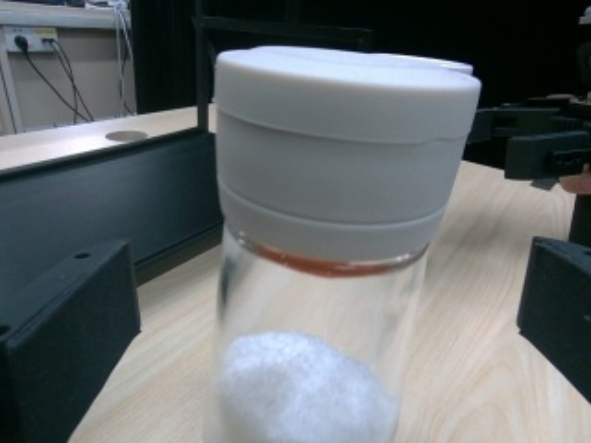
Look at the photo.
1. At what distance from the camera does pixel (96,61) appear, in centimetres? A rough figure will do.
158 cm
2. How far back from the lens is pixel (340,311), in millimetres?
84 mm
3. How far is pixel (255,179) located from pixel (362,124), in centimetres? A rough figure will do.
2 cm
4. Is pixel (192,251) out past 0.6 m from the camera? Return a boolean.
false
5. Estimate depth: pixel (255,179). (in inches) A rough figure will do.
3 in
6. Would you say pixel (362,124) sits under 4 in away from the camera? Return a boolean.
true
